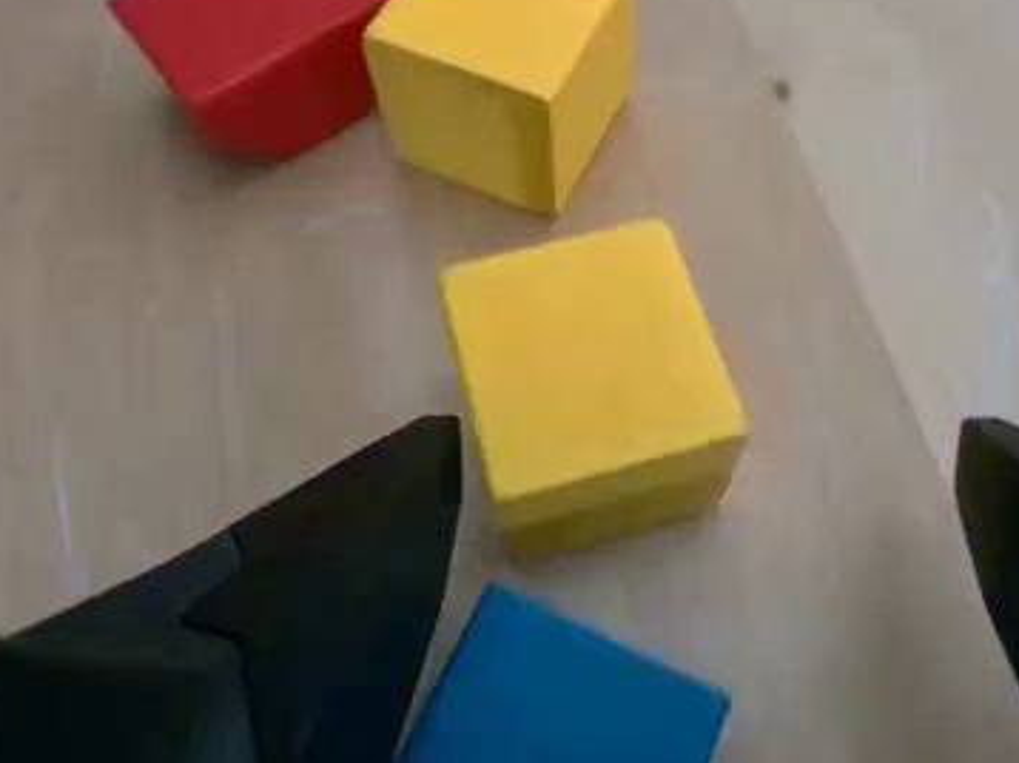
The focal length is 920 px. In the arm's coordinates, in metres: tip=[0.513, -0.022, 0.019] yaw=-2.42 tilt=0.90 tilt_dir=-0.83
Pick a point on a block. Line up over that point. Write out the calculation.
Block: pixel (249, 18)
Going straight down, the gripper lands at: (709, 451)
Offset right in the image ≈ -0.068 m
Offset up in the image ≈ 0.068 m
Image right, in the arm's axes = (cos(yaw), sin(yaw)) = (cos(-2.42), sin(-2.42)) = (-0.751, -0.661)
Image up, in the arm's axes = (-sin(yaw), cos(yaw)) = (0.661, -0.751)
Move = offset right × image right + offset up × image up = -0.068 × (-0.751, -0.661) + 0.068 × (0.661, -0.751) = (0.096, -0.006) m
Target = tip + move = (0.513, -0.022) + (0.096, -0.006) = (0.609, -0.028) m
Distance to move = √(0.096² + (-0.006)²) = 0.096 m
Lined up already (within 0.02 m)? 0.096 ≥ 0.02, so no
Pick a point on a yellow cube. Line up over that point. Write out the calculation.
Yellow cube: pixel (499, 35)
Going straight down, the gripper lands at: (709, 451)
Offset right in the image ≈ -0.028 m
Offset up in the image ≈ 0.056 m
Image right, in the arm's axes = (cos(yaw), sin(yaw)) = (cos(-2.42), sin(-2.42)) = (-0.751, -0.661)
Image up, in the arm's axes = (-sin(yaw), cos(yaw)) = (0.661, -0.751)
Move = offset right × image right + offset up × image up = -0.028 × (-0.751, -0.661) + 0.056 × (0.661, -0.751) = (0.058, -0.024) m
Target = tip + move = (0.513, -0.022) + (0.058, -0.024) = (0.571, -0.046) m
Distance to move = √(0.058² + (-0.024)²) = 0.063 m
Lined up already (within 0.02 m)? 0.063 ≥ 0.02, so no
